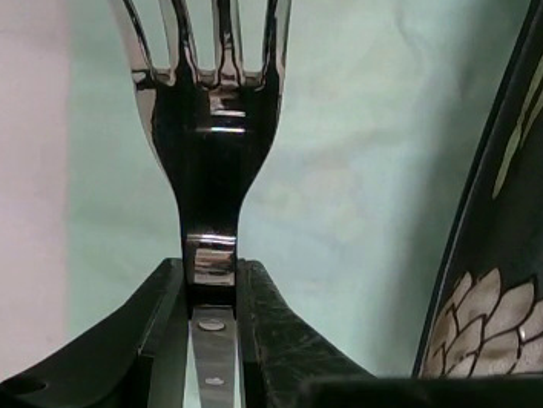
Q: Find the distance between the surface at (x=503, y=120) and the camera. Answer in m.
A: Roughly 0.166 metres from the viewpoint.
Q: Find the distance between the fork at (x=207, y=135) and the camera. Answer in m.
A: Roughly 0.116 metres from the viewpoint.
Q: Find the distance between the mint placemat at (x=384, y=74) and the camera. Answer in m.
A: Roughly 0.188 metres from the viewpoint.
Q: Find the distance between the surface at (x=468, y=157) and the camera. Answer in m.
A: Roughly 0.195 metres from the viewpoint.
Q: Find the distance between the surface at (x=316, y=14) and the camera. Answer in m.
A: Roughly 0.184 metres from the viewpoint.
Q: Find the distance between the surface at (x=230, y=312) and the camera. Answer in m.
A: Roughly 0.138 metres from the viewpoint.
